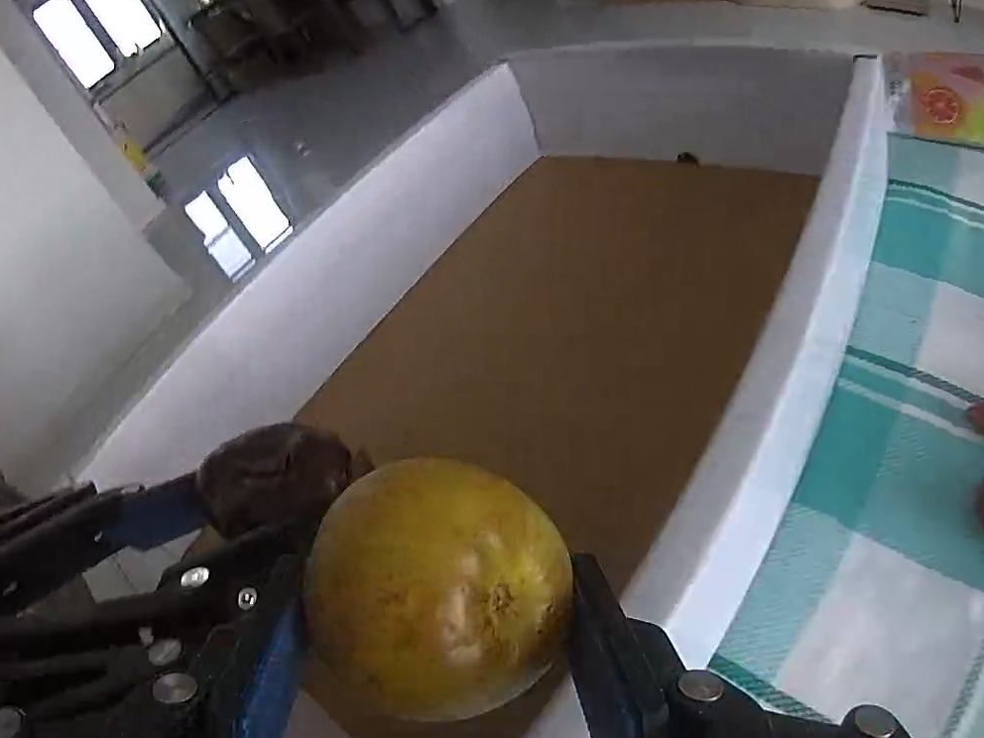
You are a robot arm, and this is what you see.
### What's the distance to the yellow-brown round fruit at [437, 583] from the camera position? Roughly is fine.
91mm.

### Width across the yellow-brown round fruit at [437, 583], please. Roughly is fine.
46mm.

